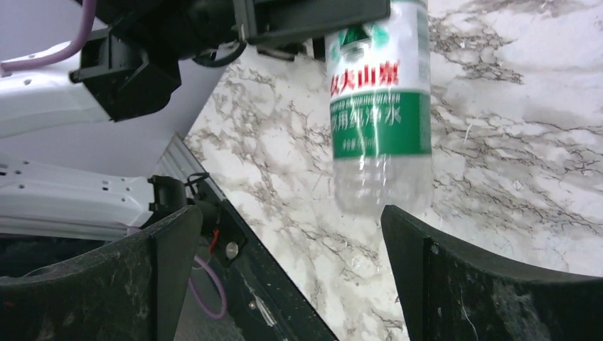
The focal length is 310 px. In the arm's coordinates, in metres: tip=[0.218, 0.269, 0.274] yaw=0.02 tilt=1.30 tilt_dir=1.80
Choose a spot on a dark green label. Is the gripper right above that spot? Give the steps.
Dark green label: at (380, 120)
Spot straight below the gripper: (435, 251)
Offset right in the image ~ 0.037 m, ignoring height (the point only appears left of the landing spot because of the viewpoint)
Offset up in the image ~ 0.052 m
Image right, in the arm's axes = (cos(yaw), sin(yaw)) = (cos(0.02), sin(0.02)) = (1.000, 0.020)
Image up, in the arm's axes = (-sin(yaw), cos(yaw)) = (-0.020, 1.000)
Move = offset right * image right + offset up * image up = 0.037 * (1.000, 0.020) + 0.052 * (-0.020, 1.000) = (0.036, 0.053) m
Target = tip + move = (0.218, 0.269) + (0.036, 0.053) = (0.254, 0.322) m
Length of the move = sqrt(0.036**2 + 0.053**2) = 0.064 m
Lined up (within 0.02 m)? 0.064 >= 0.02, so no
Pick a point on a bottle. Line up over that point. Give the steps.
Bottle: at (377, 51)
Spot straight below the gripper: (435, 251)
Offset right in the image ~ 0.044 m, ignoring height (the point only appears left of the landing spot because of the viewpoint)
Offset up in the image ~ 0.090 m
Image right, in the arm's axes = (cos(yaw), sin(yaw)) = (cos(0.02), sin(0.02)) = (1.000, 0.020)
Image up, in the arm's axes = (-sin(yaw), cos(yaw)) = (-0.020, 1.000)
Move = offset right * image right + offset up * image up = 0.044 * (1.000, 0.020) + 0.090 * (-0.020, 1.000) = (0.042, 0.091) m
Target = tip + move = (0.218, 0.269) + (0.042, 0.091) = (0.260, 0.360) m
Length of the move = sqrt(0.042**2 + 0.091**2) = 0.100 m
Lined up already (within 0.02 m)? 0.100 >= 0.02, so no
